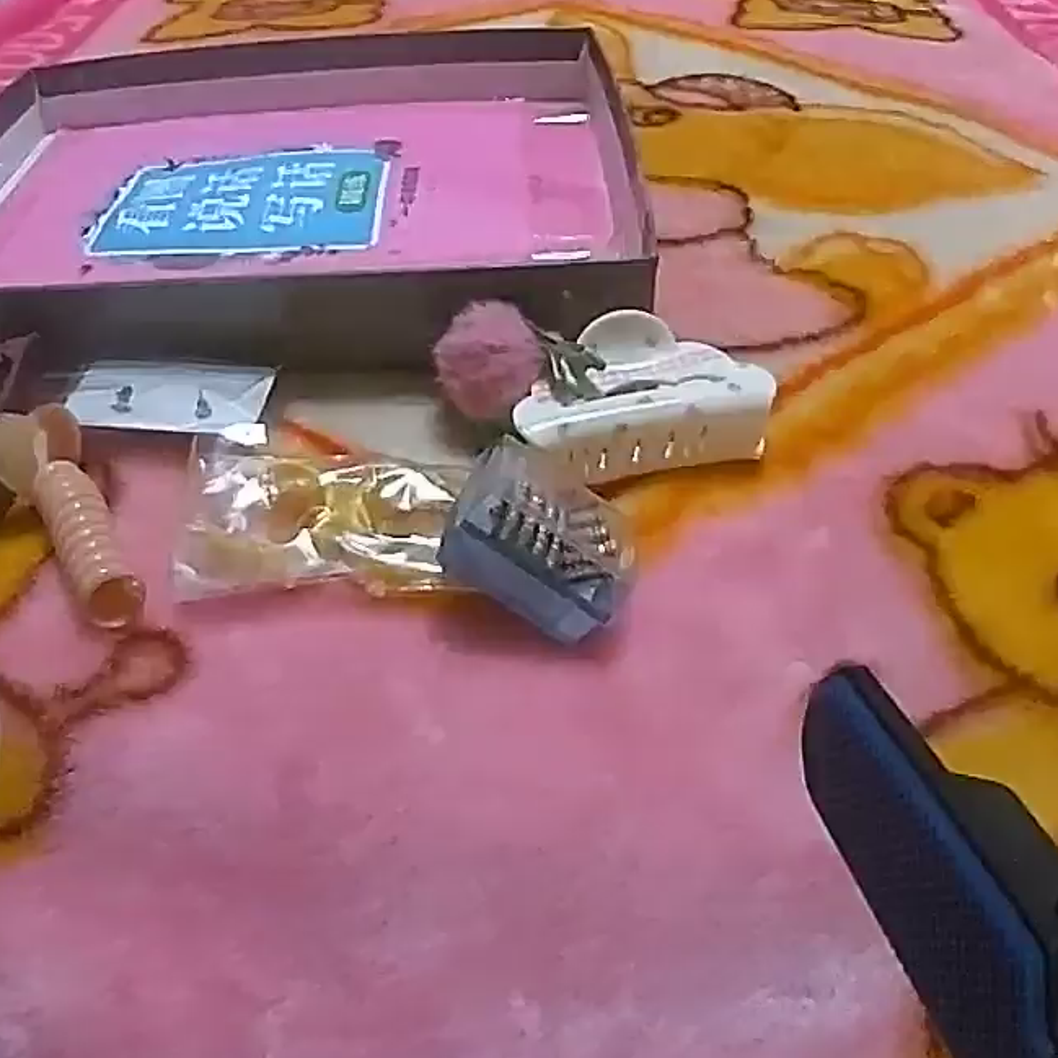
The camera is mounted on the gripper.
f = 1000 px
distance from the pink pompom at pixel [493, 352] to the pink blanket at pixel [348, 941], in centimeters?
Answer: roughly 16.2 centimeters
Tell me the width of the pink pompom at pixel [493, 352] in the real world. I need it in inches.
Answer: I'd put it at 1.2 inches.
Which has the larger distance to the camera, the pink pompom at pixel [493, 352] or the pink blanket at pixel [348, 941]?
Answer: The pink pompom lies farther out.
